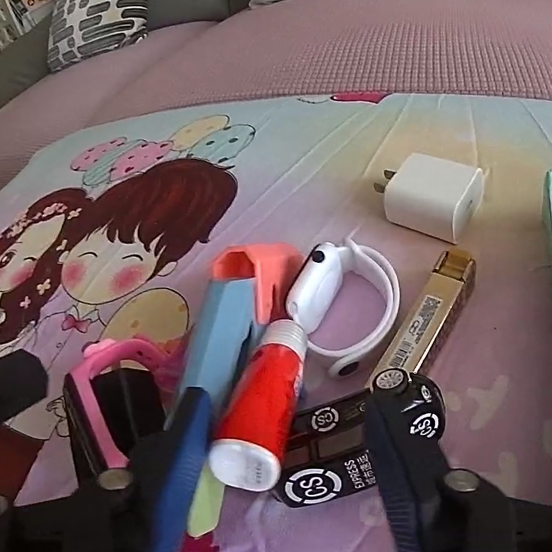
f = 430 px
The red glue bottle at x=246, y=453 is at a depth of 109 millimeters.
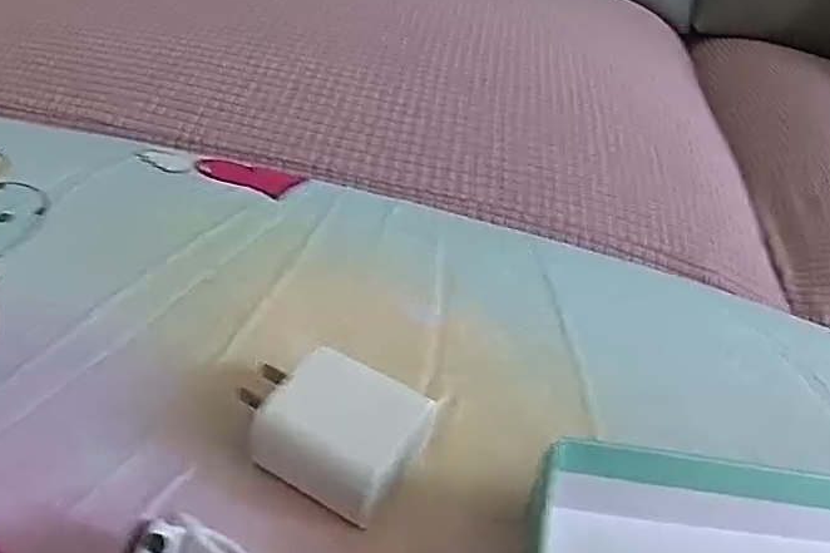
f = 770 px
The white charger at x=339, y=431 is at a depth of 222 millimeters.
